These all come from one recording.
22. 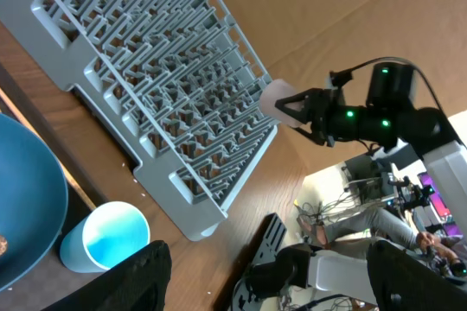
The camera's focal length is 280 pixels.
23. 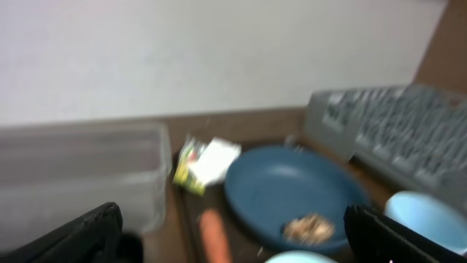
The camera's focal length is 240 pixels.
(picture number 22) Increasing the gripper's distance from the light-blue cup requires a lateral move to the right.
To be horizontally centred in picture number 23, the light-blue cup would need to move left.
